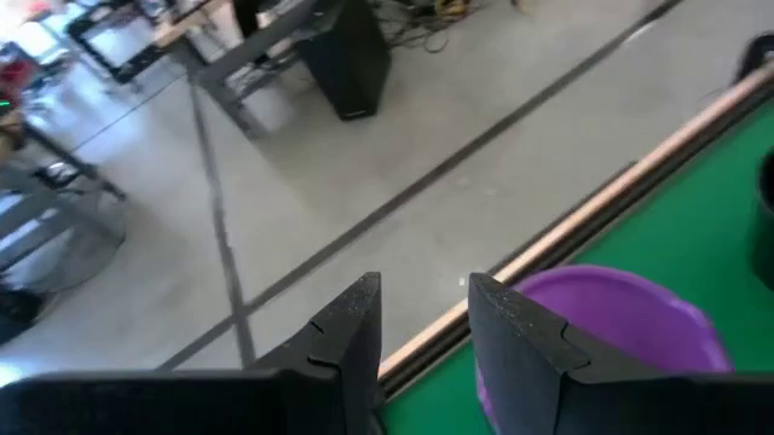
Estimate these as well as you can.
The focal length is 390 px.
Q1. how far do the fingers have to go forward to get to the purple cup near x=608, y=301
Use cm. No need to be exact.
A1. 20 cm along the approach axis.

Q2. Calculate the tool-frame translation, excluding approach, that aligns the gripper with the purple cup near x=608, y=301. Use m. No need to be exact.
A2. Move the gripper 0.18 m to the right and 0.13 m down.

